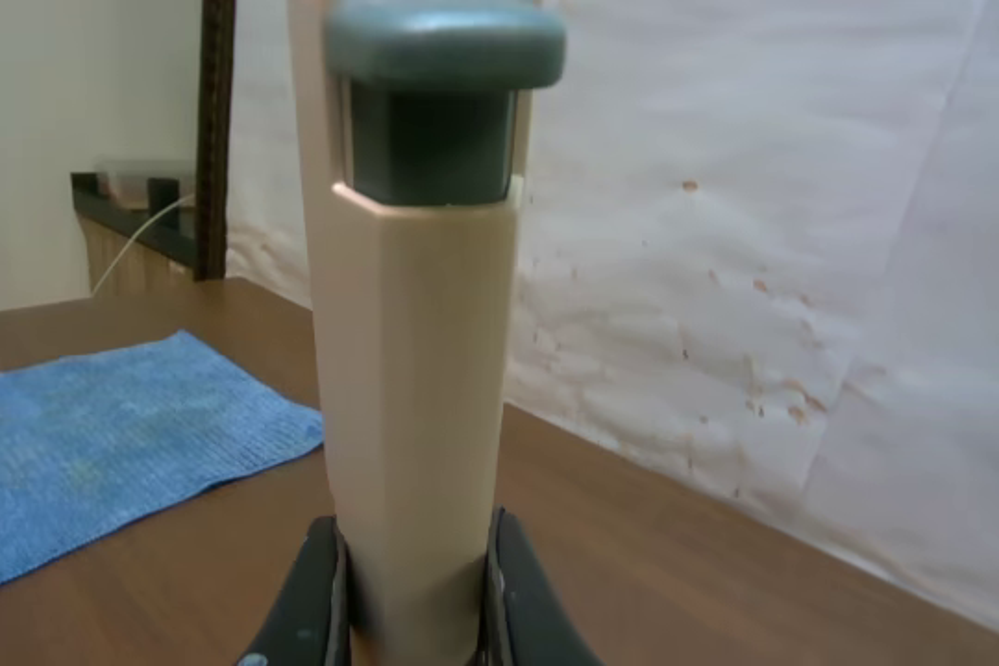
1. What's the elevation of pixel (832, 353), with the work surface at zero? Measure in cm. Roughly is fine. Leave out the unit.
15
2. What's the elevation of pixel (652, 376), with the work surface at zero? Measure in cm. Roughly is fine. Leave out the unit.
8
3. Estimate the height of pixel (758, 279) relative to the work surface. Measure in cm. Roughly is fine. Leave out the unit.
19
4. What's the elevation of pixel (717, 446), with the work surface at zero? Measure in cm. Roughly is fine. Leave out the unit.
4
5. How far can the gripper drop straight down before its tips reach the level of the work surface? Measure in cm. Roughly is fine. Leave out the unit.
23
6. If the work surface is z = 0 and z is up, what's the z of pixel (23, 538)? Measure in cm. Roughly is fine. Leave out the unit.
0
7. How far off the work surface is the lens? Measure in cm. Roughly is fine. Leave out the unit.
29
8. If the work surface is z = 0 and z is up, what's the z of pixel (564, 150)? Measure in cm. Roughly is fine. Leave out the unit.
26
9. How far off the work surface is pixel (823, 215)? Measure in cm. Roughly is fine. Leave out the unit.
24
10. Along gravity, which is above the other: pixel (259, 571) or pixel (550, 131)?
pixel (550, 131)
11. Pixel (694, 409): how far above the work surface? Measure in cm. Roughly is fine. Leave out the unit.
7
